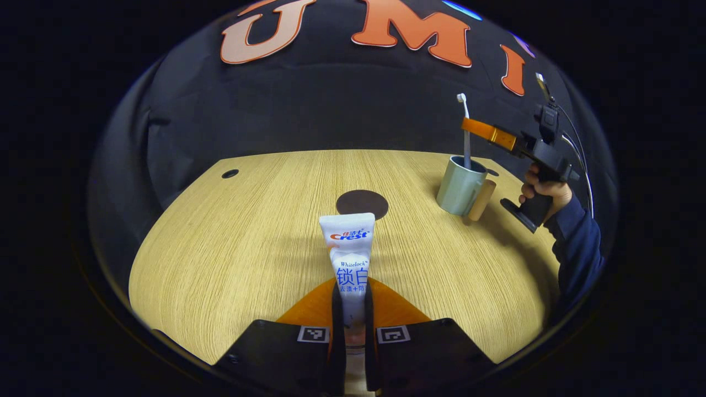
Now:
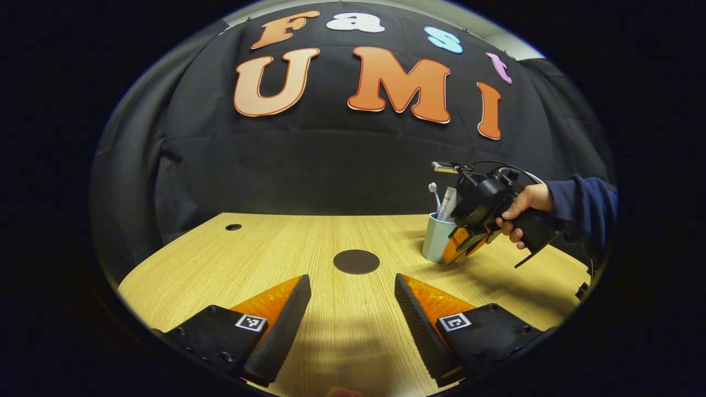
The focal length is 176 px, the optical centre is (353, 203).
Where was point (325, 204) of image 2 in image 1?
[328, 142]
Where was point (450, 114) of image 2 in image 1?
[472, 61]
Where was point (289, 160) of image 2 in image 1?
[286, 97]
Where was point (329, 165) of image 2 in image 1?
[330, 98]
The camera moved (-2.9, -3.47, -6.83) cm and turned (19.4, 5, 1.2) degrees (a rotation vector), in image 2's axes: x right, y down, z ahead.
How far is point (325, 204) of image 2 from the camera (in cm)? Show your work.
Same point in image 1: (328, 142)
Lens distortion: too large to triangulate
Depth ≈ 61.6 cm
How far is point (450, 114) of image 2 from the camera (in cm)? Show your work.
Same point in image 1: (472, 61)
Lens distortion: too large to triangulate
Depth ≈ 51.1 cm
